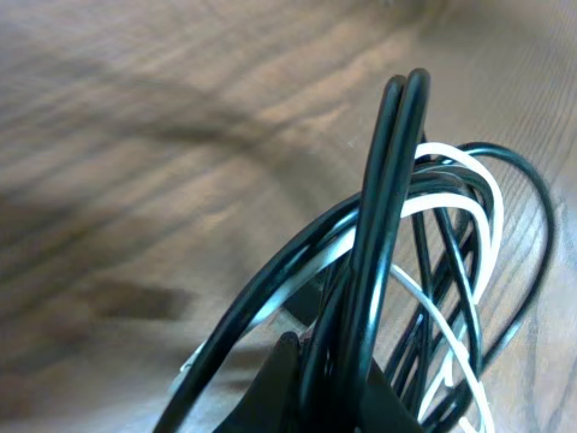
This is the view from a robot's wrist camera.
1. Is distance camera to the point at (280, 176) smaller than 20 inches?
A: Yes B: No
A
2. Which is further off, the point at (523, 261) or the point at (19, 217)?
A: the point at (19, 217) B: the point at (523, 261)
B
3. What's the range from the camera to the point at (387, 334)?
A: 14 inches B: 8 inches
B
